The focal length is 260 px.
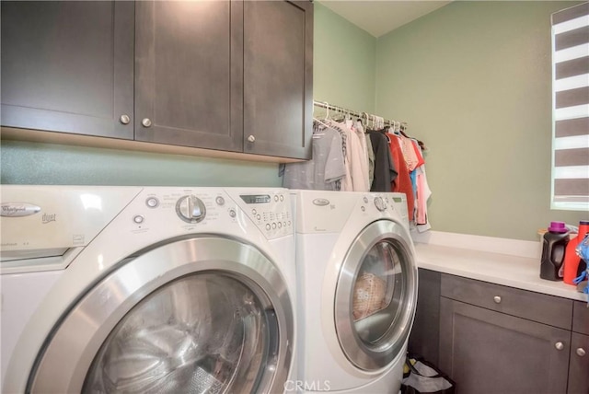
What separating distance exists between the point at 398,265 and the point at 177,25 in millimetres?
1384

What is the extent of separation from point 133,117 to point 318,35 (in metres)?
1.55

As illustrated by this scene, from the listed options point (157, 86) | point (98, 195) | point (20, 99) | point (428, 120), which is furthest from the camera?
point (428, 120)

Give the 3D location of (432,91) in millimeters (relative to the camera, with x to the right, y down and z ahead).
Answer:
(1061, -813, 2025)

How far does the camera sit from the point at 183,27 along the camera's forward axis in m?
1.01

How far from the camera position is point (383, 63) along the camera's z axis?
7.64 ft

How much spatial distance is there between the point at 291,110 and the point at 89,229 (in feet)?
3.52

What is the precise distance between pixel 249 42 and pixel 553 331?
5.85 ft

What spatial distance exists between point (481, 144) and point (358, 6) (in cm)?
134

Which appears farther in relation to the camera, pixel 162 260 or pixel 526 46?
pixel 526 46

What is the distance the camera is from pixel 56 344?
0.48m

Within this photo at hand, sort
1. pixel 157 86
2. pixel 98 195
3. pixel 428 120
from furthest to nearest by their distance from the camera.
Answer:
pixel 428 120
pixel 157 86
pixel 98 195

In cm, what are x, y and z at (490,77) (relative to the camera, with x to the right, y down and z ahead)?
(130, -79, 175)

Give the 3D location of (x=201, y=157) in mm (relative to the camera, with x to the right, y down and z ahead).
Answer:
(-516, -216, 1450)

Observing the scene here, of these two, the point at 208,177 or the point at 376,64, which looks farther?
the point at 376,64

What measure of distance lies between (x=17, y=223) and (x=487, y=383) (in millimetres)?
1807

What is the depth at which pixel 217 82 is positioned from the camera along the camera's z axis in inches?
43.8

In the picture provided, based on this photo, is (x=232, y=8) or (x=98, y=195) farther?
(x=232, y=8)

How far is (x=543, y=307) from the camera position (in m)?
1.09

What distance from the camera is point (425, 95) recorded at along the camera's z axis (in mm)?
2061

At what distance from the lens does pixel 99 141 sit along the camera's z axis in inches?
39.8

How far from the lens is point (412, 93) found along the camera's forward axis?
2.13m

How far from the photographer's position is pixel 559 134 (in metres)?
1.50
